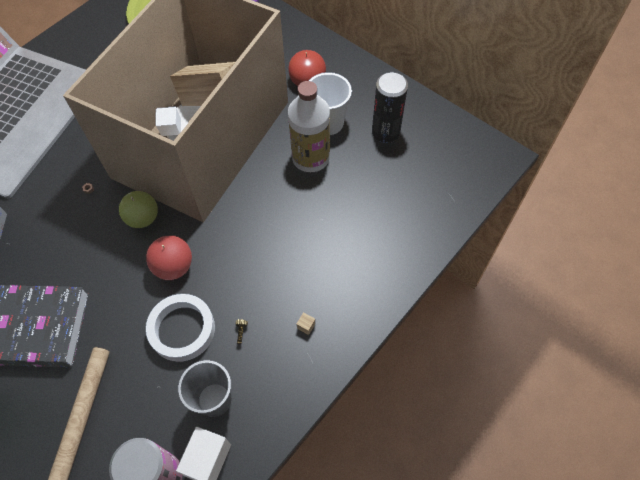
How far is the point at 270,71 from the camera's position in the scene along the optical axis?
40.69 inches

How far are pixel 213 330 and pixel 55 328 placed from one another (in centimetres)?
24.0

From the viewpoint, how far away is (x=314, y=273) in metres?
0.99

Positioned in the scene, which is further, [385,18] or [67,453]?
[385,18]

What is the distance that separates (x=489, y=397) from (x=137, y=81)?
1.09 metres

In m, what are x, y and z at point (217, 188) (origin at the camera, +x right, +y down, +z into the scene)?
(-0.176, -0.088, 1.036)

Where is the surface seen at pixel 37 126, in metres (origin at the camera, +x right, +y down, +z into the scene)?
(-0.529, -0.213, 1.131)

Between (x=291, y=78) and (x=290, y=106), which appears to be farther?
(x=291, y=78)

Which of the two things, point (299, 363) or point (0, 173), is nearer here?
point (299, 363)

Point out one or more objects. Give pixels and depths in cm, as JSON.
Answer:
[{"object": "bottle", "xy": [309, 129], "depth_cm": 98.0}, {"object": "can", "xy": [389, 107], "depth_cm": 102.4}]

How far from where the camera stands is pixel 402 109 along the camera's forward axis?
1.04m

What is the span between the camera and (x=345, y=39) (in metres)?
1.24

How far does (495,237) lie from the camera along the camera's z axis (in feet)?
4.54

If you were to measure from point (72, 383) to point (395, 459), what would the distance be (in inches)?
32.06

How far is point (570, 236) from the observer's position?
1.70 metres

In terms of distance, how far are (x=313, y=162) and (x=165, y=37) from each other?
1.106ft

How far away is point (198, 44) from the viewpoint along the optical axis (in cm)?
114.3

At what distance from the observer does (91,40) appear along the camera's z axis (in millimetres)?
1249
